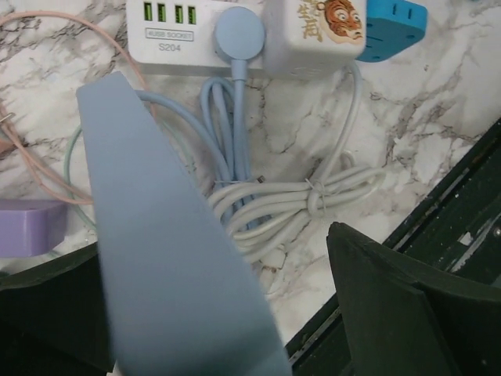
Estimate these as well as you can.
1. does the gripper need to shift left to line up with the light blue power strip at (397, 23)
No.
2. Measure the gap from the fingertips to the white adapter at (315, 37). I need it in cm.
12.9 centimetres.
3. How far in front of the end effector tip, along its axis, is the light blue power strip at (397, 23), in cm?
14.2 centimetres.
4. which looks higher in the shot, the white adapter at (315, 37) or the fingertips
The white adapter at (315, 37).
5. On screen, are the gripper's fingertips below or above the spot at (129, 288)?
Above.
